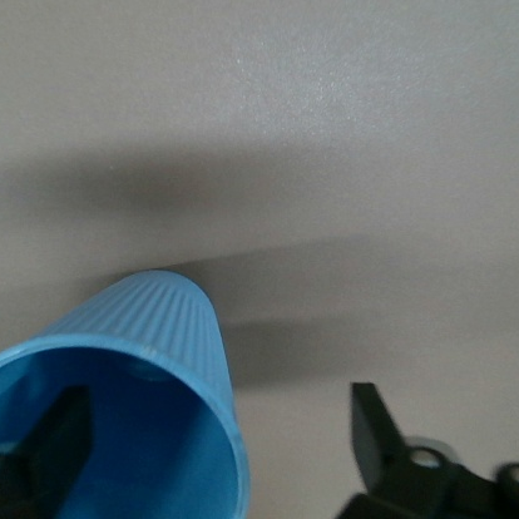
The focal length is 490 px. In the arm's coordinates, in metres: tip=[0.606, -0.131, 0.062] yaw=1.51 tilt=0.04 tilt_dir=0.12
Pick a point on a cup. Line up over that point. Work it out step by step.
Cup: at (156, 311)
Where the gripper would land: (227, 322)
Gap right in the picture ≈ -0.019 m
Gap up in the picture ≈ 0.032 m
Picture right, in the arm's axes = (cos(yaw), sin(yaw)) = (cos(1.51), sin(1.51)) = (0.061, 0.998)
Picture up, in the arm's axes = (-sin(yaw), cos(yaw)) = (-0.998, 0.061)
Move = gap right × picture right + gap up × picture up = -0.019 × (0.061, 0.998) + 0.032 × (-0.998, 0.061) = (-0.033, -0.017) m
New position = tip + move = (0.606, -0.131) + (-0.033, -0.017) = (0.573, -0.148) m
Length of the move = √((-0.033)² + (-0.017)²) = 0.037 m
Lined up already (within 0.02 m)? 0.037 ≥ 0.02, so no
